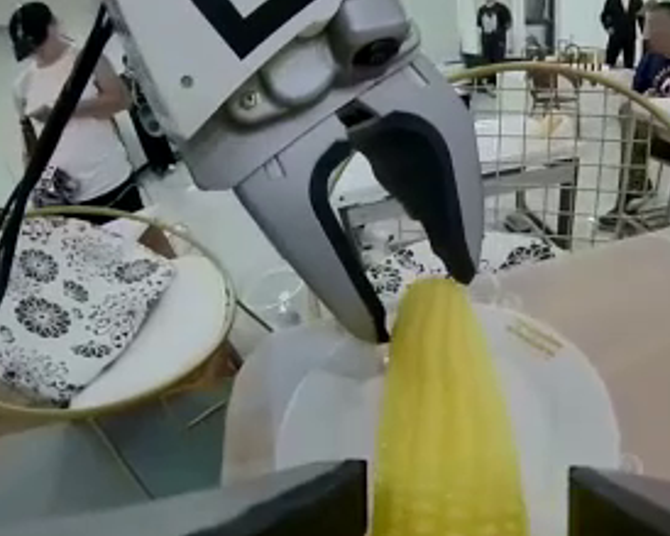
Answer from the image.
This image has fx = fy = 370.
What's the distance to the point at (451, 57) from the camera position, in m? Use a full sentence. The point at (451, 57) lies at roughly 4.965 m from the camera.
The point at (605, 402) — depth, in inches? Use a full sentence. The range from the camera to the point at (605, 402) is 4.9 in.
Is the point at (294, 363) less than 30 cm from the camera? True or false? True.
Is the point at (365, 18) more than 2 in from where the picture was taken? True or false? True.
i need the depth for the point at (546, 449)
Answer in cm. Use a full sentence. Measured from the camera, the point at (546, 449) is 12.3 cm away.
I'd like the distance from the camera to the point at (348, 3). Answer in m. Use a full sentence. From the viewpoint of this photo, the point at (348, 3) is 0.113 m away.
